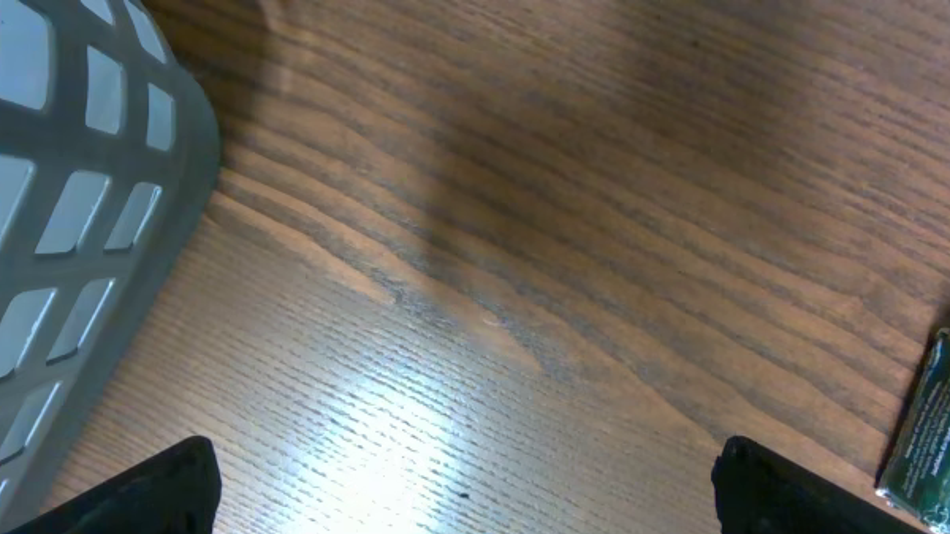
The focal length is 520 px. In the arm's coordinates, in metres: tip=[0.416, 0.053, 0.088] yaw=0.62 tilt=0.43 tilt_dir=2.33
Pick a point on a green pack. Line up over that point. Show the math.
Green pack: pixel (920, 488)
Where the gripper would land: (476, 368)
Error right in the picture ~ 0.151 m
Error up in the picture ~ -0.035 m
Picture right, in the arm's axes = (cos(yaw), sin(yaw)) = (cos(0.62), sin(0.62)) = (0.814, 0.581)
Picture up, in the arm's axes = (-sin(yaw), cos(yaw)) = (-0.581, 0.814)
Move = error right * picture right + error up * picture up = 0.151 * (0.814, 0.581) + (-0.035) * (-0.581, 0.814) = (0.143, 0.059) m
Target = tip + move = (0.416, 0.053) + (0.143, 0.059) = (0.559, 0.112) m
Length of the move = sqrt(0.143**2 + 0.059**2) = 0.155 m
Lined up before moving (within 0.02 m)? 0.155 >= 0.02, so no
